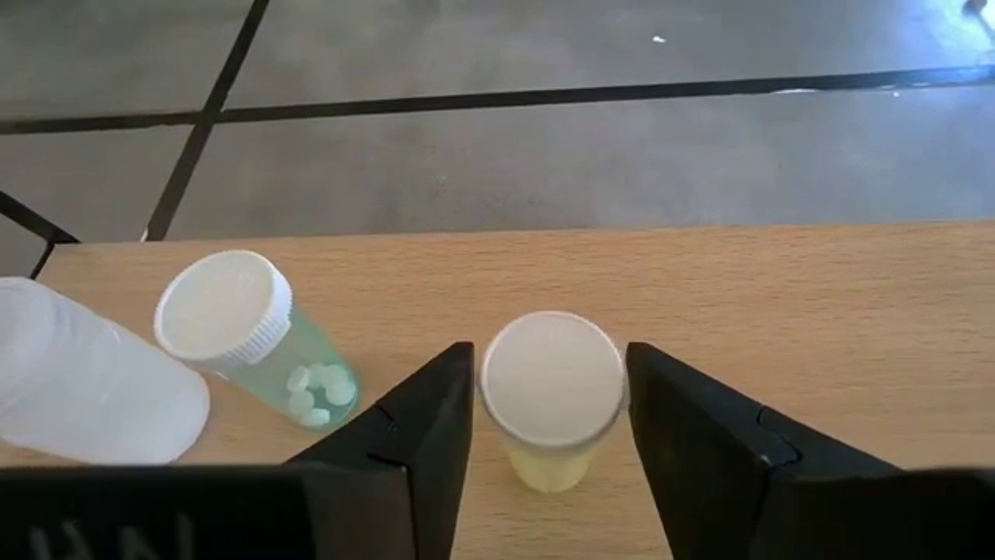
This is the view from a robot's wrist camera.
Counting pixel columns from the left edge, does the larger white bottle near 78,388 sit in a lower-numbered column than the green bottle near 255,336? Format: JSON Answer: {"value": "yes"}
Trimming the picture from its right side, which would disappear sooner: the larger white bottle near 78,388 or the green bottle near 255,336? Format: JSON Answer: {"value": "the green bottle"}
